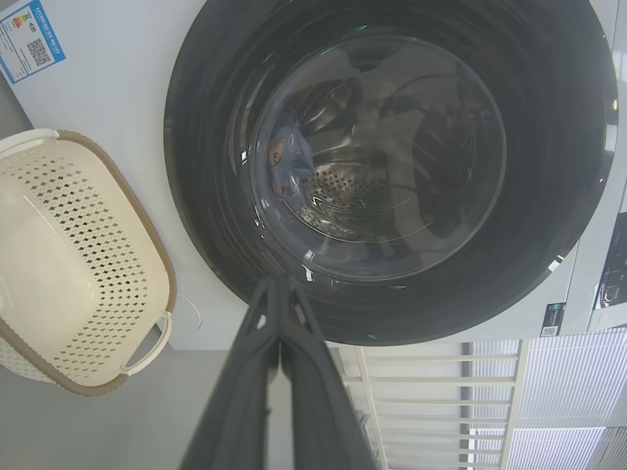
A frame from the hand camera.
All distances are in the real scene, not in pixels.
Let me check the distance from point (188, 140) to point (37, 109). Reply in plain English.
About 23.5 cm apart.
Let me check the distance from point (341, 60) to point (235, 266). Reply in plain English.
About 27.2 cm apart.
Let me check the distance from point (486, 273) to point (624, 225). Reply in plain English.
About 15.1 cm apart.
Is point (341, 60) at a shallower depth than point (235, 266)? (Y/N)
Y.
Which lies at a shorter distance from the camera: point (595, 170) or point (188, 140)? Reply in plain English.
The closer one is point (595, 170).
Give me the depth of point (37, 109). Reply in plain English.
That's 38.4 cm.
